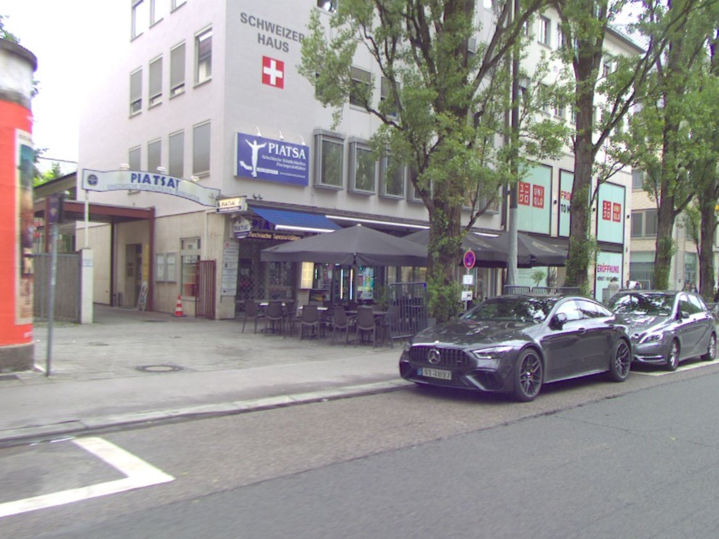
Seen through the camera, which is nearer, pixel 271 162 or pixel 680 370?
pixel 680 370

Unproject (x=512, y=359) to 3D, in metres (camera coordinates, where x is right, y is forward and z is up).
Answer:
(2.00, 8.12, -1.14)

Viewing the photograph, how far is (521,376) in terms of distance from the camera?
8197 mm

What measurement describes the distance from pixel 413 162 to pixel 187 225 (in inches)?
396

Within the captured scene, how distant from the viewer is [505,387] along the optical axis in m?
7.95

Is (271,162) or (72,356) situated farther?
(271,162)

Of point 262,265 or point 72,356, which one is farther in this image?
point 262,265

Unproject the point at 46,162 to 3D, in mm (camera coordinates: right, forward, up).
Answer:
(-38276, 71961, 12641)

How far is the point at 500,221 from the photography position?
30130mm

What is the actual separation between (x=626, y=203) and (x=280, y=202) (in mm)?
28388

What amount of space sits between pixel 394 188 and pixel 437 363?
17.4 m

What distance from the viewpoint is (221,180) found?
19.3m

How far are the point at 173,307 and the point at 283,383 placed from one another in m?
13.9

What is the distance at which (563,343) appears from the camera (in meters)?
9.05

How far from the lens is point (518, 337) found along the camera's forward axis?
8243 mm

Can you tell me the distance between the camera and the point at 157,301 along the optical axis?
74.0 feet

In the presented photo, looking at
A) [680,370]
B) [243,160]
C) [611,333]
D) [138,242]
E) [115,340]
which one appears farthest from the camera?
[138,242]

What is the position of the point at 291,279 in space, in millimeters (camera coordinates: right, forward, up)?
(-2464, 21524, -336)

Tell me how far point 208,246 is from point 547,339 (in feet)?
45.1

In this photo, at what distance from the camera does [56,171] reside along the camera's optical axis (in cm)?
6270

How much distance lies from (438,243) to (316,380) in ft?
23.0

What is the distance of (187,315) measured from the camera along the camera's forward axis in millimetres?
20082

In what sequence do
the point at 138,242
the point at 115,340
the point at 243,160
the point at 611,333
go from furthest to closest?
the point at 138,242
the point at 243,160
the point at 115,340
the point at 611,333
